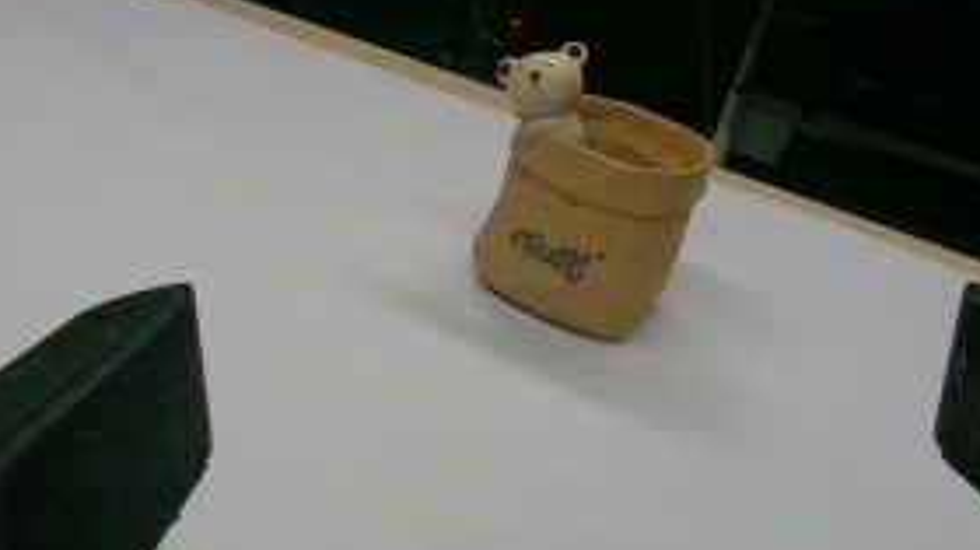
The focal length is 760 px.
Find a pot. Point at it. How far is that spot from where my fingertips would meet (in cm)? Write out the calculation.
Where the fingertips would meet: pixel (566, 306), depth ≈ 11.2 cm
Pot: pixel (589, 215), depth ≈ 28.1 cm
Ahead = object depth - fingertip depth = 28.1 - 11.2 = 16.9 cm
Right of the fingertips ≈ 2.2 cm
Down from the fingertips ≈ -2.3 cm
Distance = √(ahead² + right² + down²) = √(16.9² + 2.2² + (-2.3)²) = 17.2 cm
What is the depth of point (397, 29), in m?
1.71
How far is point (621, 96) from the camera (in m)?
2.11
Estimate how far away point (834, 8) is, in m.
1.52
